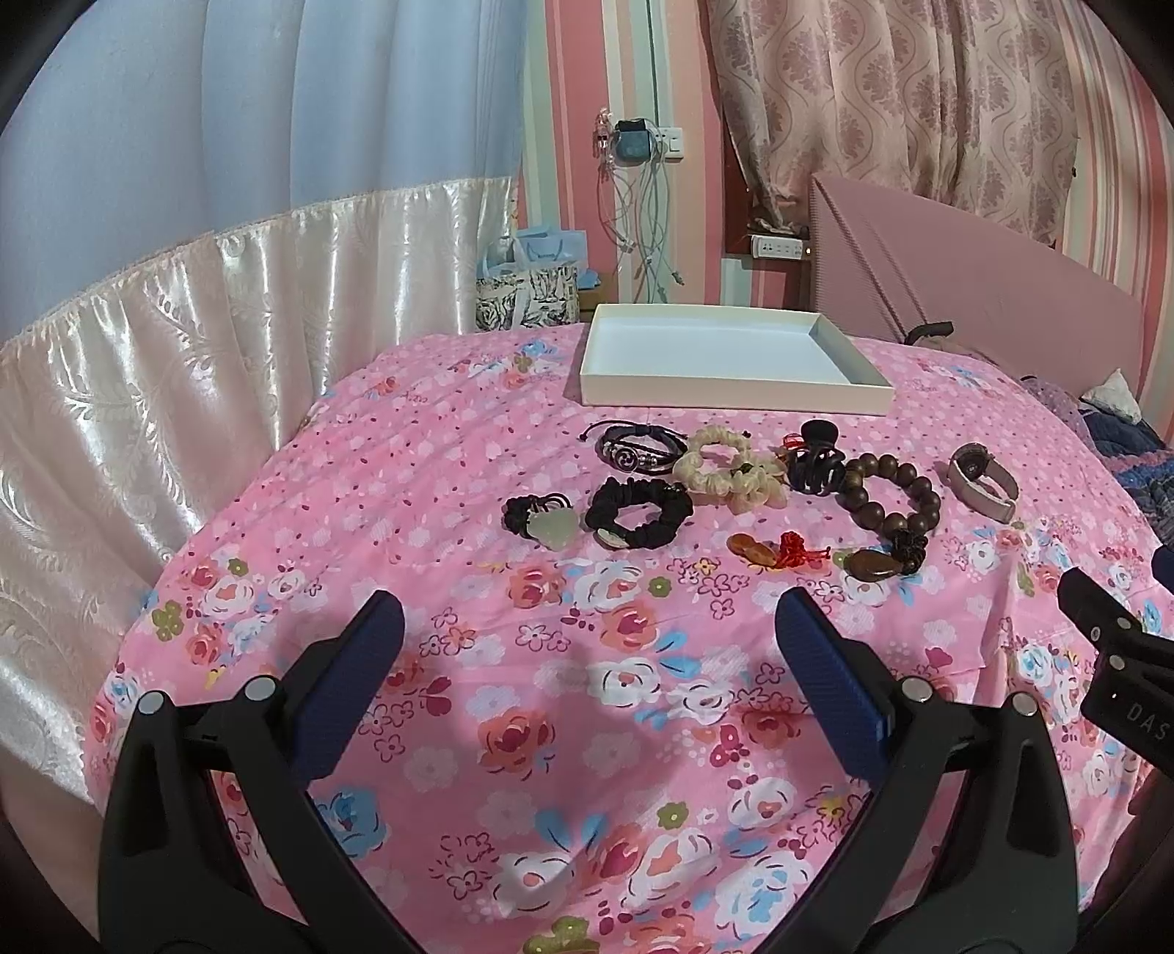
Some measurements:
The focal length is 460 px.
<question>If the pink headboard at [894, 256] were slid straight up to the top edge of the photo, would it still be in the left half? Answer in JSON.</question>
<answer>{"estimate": "no"}</answer>
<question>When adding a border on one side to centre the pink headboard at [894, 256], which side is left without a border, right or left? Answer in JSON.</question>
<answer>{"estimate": "left"}</answer>
